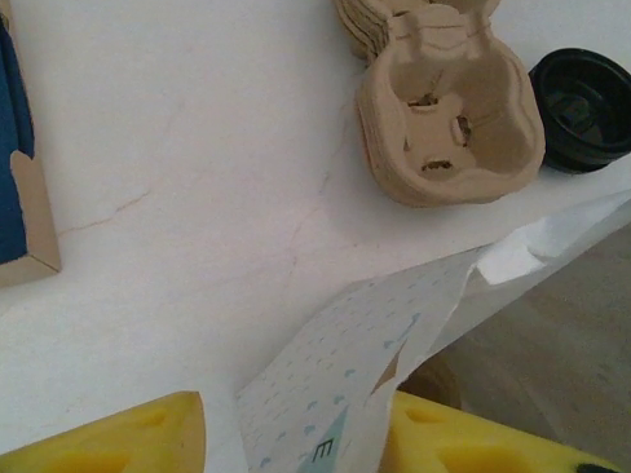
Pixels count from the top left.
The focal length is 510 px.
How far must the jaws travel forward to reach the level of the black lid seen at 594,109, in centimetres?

about 31.4 cm

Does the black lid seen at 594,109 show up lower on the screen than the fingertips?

no

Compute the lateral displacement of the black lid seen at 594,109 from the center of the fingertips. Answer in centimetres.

right 23.5 cm

